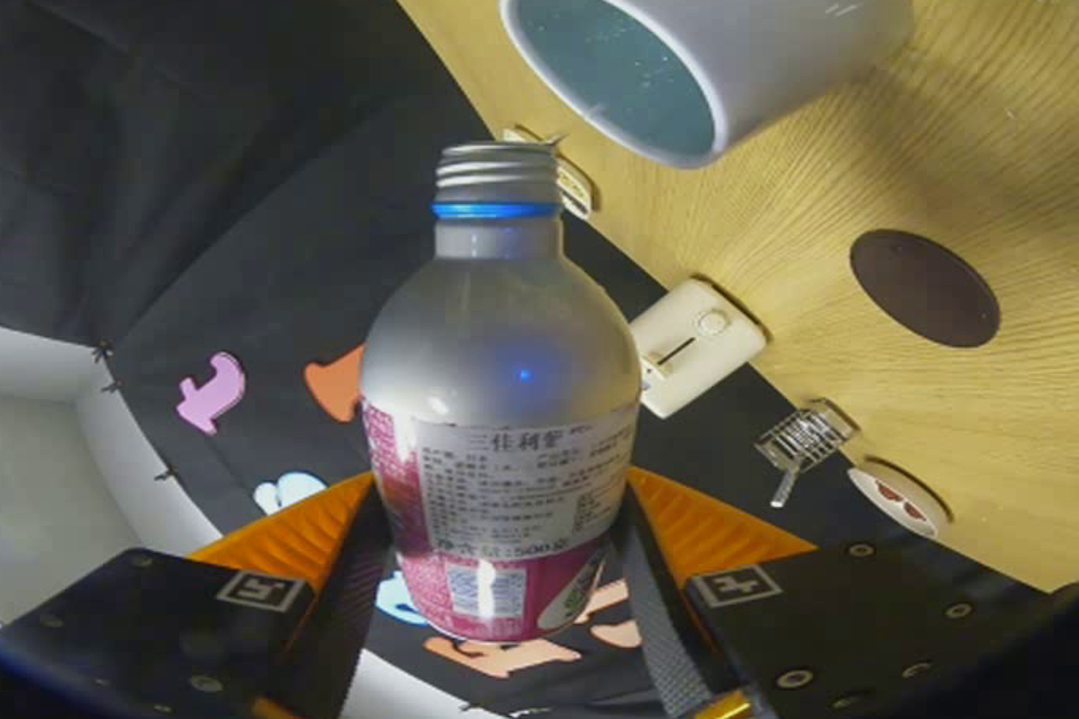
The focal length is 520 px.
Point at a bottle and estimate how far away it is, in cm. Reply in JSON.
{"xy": [503, 357], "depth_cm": 9.3}
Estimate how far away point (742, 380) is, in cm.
83.2
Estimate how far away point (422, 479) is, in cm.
10.0
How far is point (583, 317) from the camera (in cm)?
10.1
